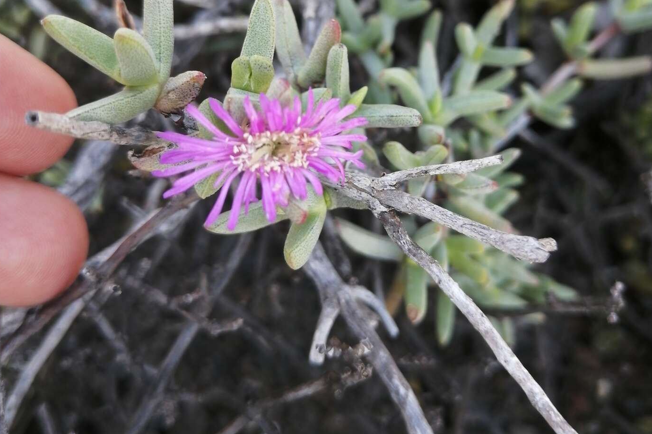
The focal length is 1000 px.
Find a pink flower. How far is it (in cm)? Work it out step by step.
Location: (265, 152)
Edges: (155, 174), (362, 135)
Span in pixels = √((362 - 155)² + (174 - 135)²) = 211 px
Physical span ≈ 3.1 cm
Depth = focal length · physical span / span in pixels = 1000 · 3.1 / 211 = 14.7 cm
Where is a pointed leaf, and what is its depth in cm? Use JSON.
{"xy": [158, 18], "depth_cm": 15.3}
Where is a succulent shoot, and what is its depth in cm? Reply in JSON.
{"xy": [131, 57], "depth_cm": 14.6}
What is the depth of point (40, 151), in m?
0.193
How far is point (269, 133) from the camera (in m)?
0.146
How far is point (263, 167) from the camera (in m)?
0.147
